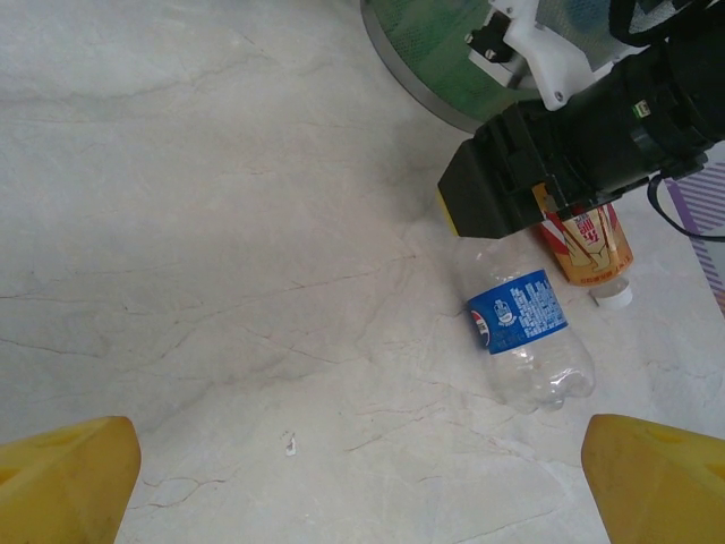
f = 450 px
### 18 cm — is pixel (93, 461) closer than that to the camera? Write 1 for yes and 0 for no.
1

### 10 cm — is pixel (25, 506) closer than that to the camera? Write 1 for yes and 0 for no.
1

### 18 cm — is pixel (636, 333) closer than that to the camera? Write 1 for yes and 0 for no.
0

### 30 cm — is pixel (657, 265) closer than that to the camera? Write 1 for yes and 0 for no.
0

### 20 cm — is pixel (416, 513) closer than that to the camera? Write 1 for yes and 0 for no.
0

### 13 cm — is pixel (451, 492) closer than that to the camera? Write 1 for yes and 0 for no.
0

